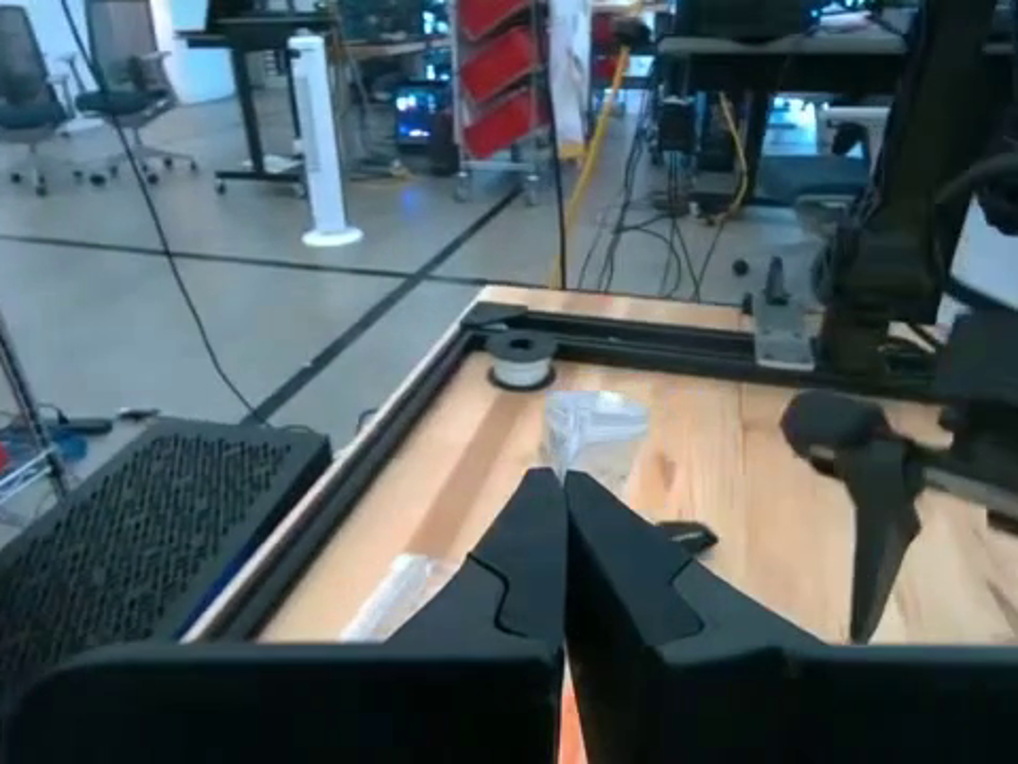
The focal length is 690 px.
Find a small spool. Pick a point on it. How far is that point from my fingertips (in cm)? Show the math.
Where the fingertips would meet: pixel (563, 509), depth: about 11.0 cm
Small spool: pixel (520, 349), depth: about 65.8 cm
Ahead = object depth - fingertip depth = 65.8 - 11.0 = 54.8 cm
Right of the fingertips: about 1.0 cm
Down from the fingertips: about -5.7 cm
Distance = sqrt(ahead^2 + right^2 + down^2) = sqrt(54.8^2 + 1.0^2 + (-5.7)^2) = 55.1 cm
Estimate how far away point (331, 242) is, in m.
3.54
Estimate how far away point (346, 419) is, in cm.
204.4
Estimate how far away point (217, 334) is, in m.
2.61
